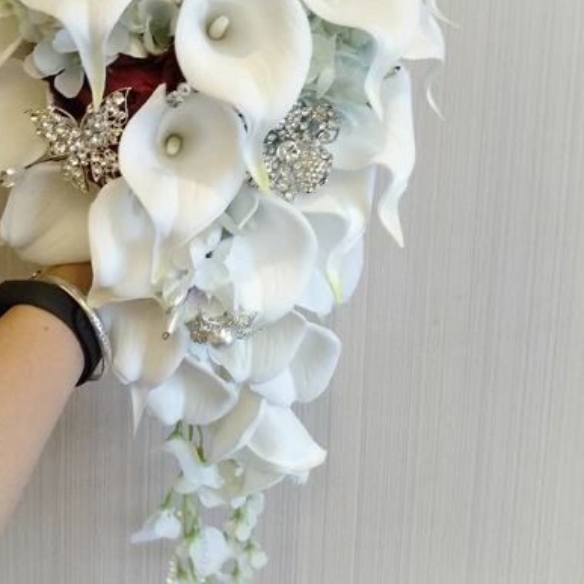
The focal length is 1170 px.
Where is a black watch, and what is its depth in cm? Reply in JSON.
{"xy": [56, 308], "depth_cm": 64.3}
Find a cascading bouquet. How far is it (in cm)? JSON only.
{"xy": [195, 124], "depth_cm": 59.1}
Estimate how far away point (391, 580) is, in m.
0.844
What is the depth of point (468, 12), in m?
0.766
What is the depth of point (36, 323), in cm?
64.0
